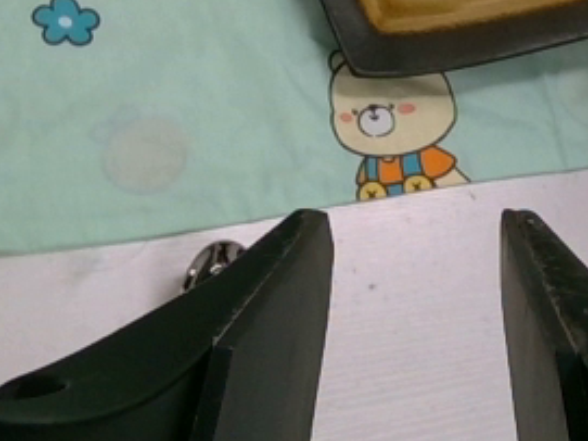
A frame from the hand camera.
From where this photo was taken, how far away is the surface at (252, 344)? Answer in a sentence. -> The surface at (252, 344) has a depth from the camera of 9.5 cm.
What's the distance to the surface at (315, 333) from the camera position? Answer in a sentence. -> The camera is separated from the surface at (315, 333) by 13.7 cm.
the surface at (92, 164) or the surface at (211, 381) nearer to camera
Answer in a sentence. -> In this photo, of the surface at (92, 164) and the surface at (211, 381), the one closer to the camera is the surface at (211, 381).
Could you estimate how far the surface at (139, 244) is from the camera? Answer in a sentence. -> The range from the camera to the surface at (139, 244) is 37.0 cm.
camera to the surface at (172, 179) distance pls
Answer in a sentence. -> The surface at (172, 179) lies at roughly 38.0 cm from the camera.
What's the z-distance of the surface at (513, 150) from the camera? Answer in a sentence. -> From where the picture was taken, the surface at (513, 150) is about 43.6 cm away.
